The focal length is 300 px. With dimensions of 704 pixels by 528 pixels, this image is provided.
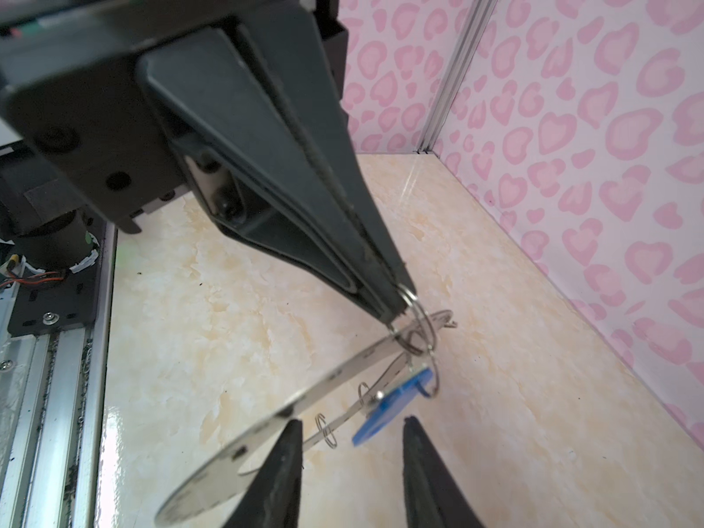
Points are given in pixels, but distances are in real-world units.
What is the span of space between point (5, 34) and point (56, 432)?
1.134 feet

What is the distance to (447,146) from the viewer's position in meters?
0.82

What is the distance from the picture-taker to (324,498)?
285 mm

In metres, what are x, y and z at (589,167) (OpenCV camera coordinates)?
(0.425, -0.162, 0.529)

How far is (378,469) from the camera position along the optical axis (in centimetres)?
31.1

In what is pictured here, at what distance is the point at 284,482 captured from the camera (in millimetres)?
69

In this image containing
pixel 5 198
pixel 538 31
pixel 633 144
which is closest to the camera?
pixel 5 198

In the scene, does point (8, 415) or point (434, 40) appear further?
point (434, 40)

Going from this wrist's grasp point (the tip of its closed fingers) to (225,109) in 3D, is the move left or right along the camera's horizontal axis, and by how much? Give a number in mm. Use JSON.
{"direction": "left", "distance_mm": 28}

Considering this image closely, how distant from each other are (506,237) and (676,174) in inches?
10.23

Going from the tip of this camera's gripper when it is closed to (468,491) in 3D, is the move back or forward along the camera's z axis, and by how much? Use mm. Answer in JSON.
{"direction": "forward", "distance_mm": 223}

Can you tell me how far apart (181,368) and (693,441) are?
70.5cm

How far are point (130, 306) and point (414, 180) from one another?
0.59 metres

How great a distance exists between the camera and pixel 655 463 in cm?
38.9

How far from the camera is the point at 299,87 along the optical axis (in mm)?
74

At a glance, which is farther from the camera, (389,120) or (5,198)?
(389,120)

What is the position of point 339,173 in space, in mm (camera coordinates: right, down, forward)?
(-3, -21, 74)

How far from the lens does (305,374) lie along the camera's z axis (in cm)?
35.6

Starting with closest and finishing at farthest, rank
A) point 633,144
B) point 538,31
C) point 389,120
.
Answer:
1. point 633,144
2. point 538,31
3. point 389,120

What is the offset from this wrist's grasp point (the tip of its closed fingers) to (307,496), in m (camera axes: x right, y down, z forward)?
(-0.041, 0.158, 0.189)

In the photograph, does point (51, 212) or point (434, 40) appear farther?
point (434, 40)

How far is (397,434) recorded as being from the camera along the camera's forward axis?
1.107 ft

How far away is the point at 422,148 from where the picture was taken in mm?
863

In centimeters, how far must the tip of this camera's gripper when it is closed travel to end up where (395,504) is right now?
27.0

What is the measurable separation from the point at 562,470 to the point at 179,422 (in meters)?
0.44

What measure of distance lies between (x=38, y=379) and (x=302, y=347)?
0.26m

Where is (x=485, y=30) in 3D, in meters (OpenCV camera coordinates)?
(0.305, -0.500, 0.676)
